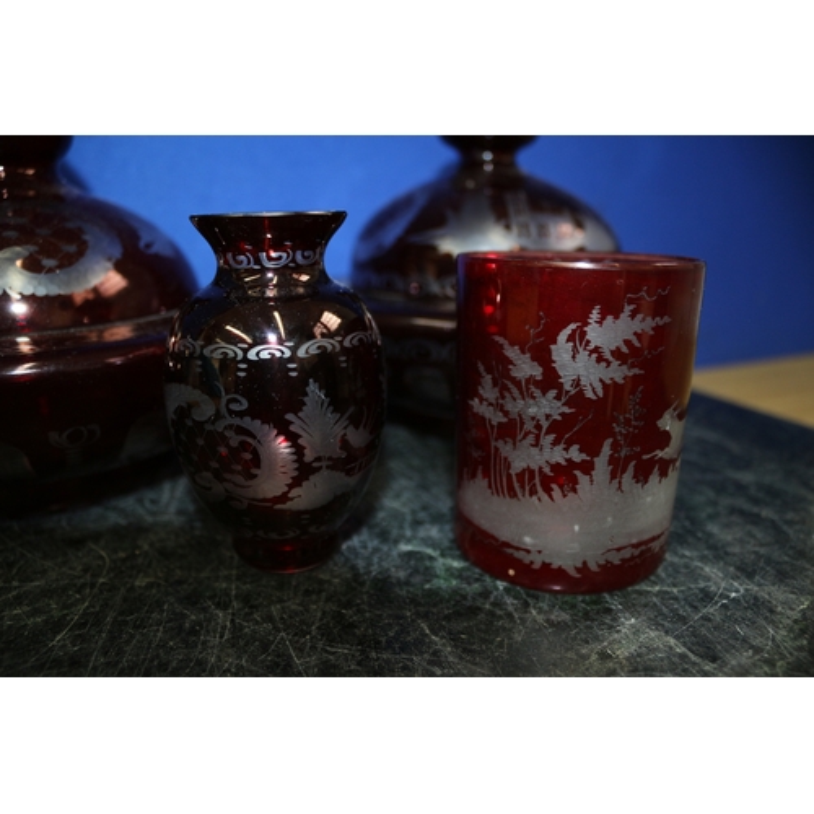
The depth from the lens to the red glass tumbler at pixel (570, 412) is 36.1 cm.
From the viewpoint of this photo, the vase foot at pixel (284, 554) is 39.2 cm away.
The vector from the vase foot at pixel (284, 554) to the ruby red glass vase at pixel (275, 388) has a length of 7.3 cm.
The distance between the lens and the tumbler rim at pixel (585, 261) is 37.4 cm.
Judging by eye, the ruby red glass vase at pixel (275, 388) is 34.9 cm from the camera.
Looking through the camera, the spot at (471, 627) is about 36.7 cm away.
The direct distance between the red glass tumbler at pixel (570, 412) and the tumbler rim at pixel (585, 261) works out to 5.3 cm.
